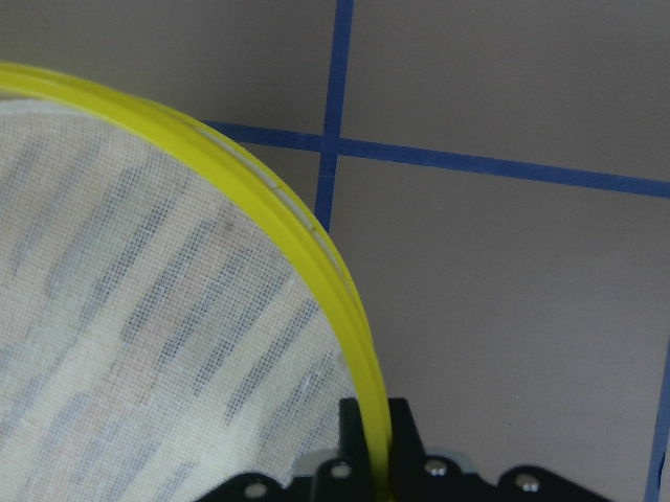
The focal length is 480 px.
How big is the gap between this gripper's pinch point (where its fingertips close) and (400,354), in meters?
0.144

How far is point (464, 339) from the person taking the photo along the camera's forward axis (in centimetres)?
30.2

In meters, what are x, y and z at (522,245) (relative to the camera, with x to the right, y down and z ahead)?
(0.112, -0.002, 0.299)

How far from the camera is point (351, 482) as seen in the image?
10.8cm

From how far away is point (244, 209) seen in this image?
0.119 metres

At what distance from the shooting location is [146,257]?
0.518 feet

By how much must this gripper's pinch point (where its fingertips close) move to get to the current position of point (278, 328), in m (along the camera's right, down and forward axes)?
(-0.031, -0.033, 0.000)

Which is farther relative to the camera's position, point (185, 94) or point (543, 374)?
point (543, 374)

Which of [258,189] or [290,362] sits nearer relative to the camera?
[258,189]

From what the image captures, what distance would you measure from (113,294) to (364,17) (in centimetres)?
21.4

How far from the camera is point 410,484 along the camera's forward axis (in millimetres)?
109

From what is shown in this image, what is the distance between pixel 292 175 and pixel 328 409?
0.539ft

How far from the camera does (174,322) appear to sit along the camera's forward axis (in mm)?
162

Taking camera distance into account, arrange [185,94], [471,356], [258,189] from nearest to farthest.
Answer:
1. [258,189]
2. [185,94]
3. [471,356]

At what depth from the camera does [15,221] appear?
15.3 cm

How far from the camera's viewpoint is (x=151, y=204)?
0.151 m

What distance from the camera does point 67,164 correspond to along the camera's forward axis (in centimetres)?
14.8

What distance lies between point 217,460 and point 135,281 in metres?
0.067

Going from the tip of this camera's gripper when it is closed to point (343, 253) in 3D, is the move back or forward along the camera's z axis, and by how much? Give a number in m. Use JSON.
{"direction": "forward", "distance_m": 0.135}

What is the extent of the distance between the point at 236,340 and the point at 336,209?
0.472 feet

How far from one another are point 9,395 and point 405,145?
0.744 feet

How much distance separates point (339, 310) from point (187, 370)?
6.9 centimetres

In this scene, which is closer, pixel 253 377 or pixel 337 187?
pixel 253 377

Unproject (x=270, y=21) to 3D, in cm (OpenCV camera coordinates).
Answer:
(-4.1, -13.2, 28.1)

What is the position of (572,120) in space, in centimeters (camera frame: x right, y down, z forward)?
(14.0, -7.7, 29.3)

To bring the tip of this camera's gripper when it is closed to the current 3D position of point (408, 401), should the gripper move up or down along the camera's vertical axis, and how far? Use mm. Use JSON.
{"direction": "down", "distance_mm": 36}

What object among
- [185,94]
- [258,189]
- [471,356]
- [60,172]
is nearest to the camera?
[258,189]
